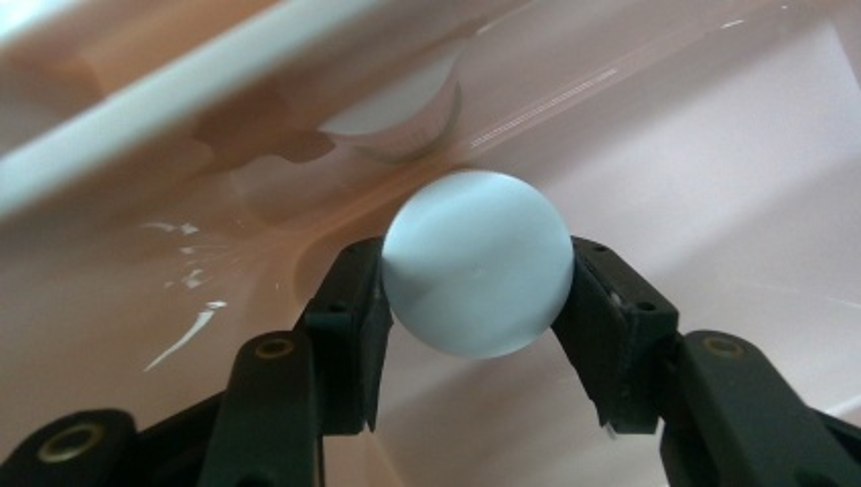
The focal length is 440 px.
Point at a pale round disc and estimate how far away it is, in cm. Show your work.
Pixel: (476, 246)
Opposite edges: (382, 263), (573, 263)
Apparent span = 573 - 382 = 191 px
True span ≈ 4.0 cm
Depth = focal length · true span / apparent span = 440 · 4.0 / 191 = 9.2 cm
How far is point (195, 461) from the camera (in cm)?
6.3
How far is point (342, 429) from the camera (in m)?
0.078
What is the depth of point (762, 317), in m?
0.158
